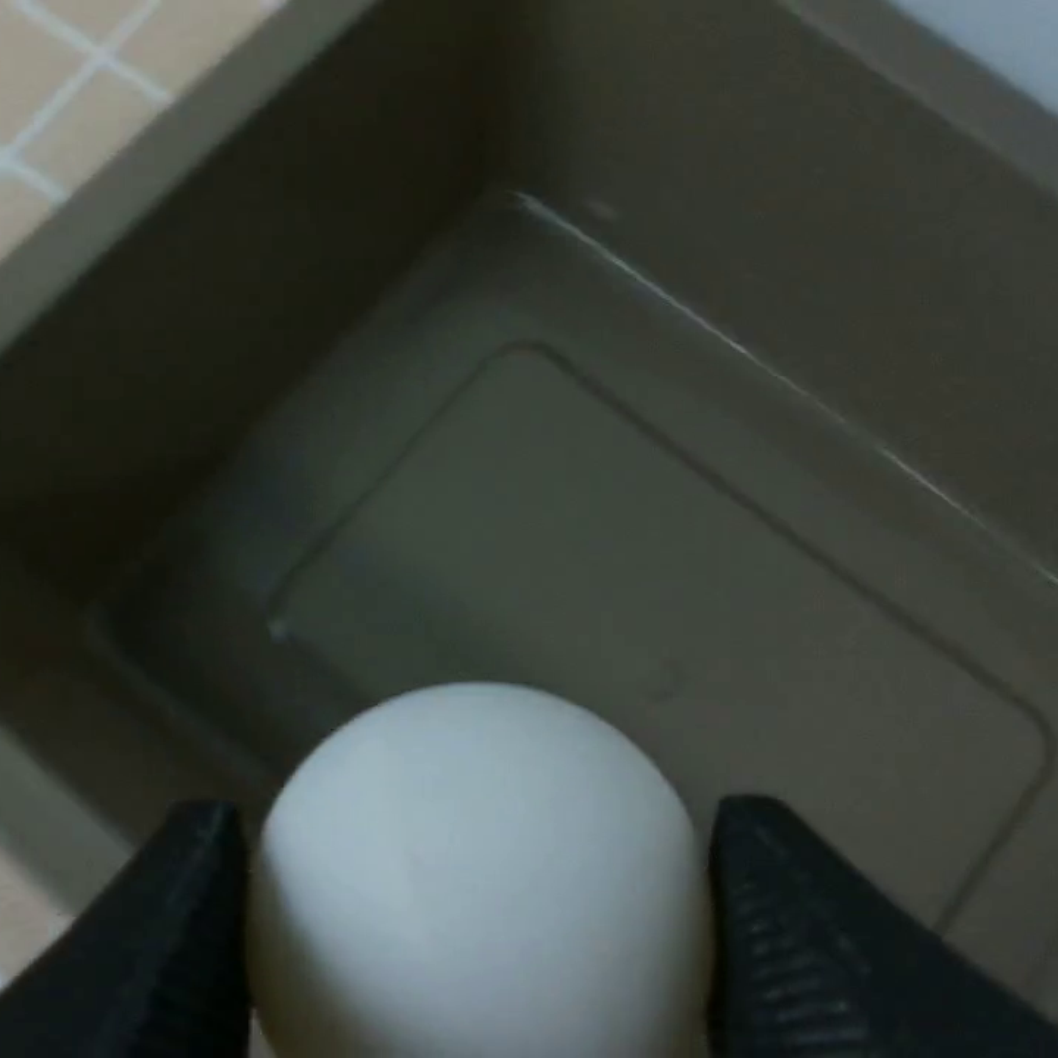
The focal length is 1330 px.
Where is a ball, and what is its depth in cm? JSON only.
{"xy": [482, 916], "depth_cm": 9.5}
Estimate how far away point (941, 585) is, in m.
0.33
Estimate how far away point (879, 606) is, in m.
0.33
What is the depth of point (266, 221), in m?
0.29
